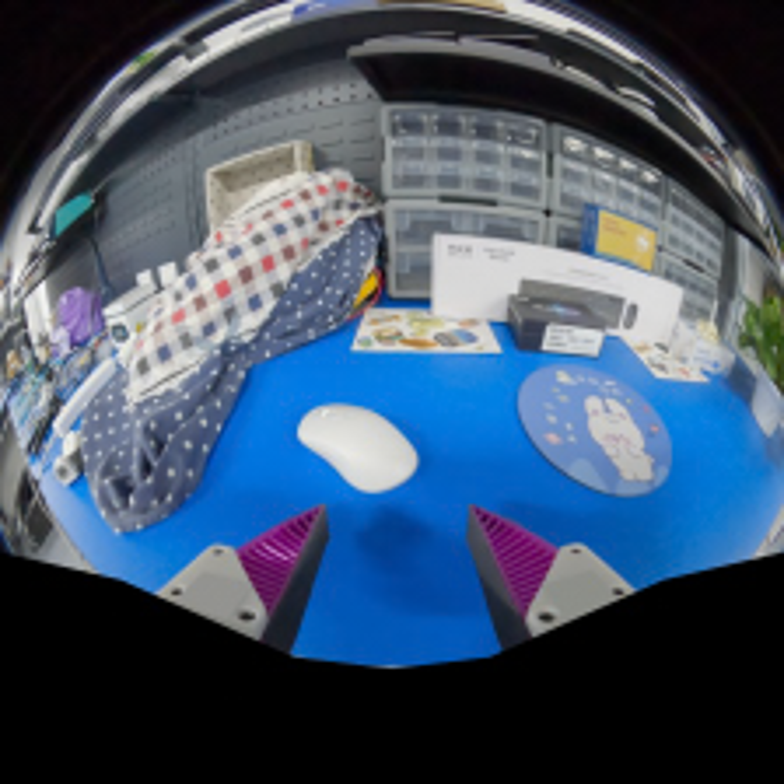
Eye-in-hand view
- Determine whether the white mouse is narrower than 30 mm.
- No.
- Give me the depth of the white mouse. I need it in mm. No need to be exact.
- 247 mm.
